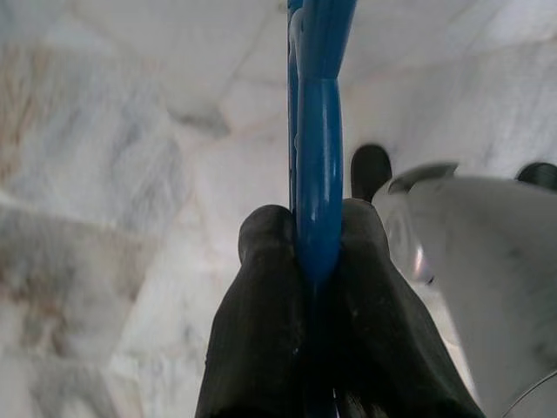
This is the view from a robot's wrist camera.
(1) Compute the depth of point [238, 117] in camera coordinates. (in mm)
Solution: roughly 616 millimetres
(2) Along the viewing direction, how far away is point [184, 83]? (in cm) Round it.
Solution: roughly 61 centimetres
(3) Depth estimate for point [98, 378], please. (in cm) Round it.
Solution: roughly 75 centimetres
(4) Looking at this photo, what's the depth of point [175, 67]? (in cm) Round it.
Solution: roughly 61 centimetres
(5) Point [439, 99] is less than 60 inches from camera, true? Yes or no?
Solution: yes
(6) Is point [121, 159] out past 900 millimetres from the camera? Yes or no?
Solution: no
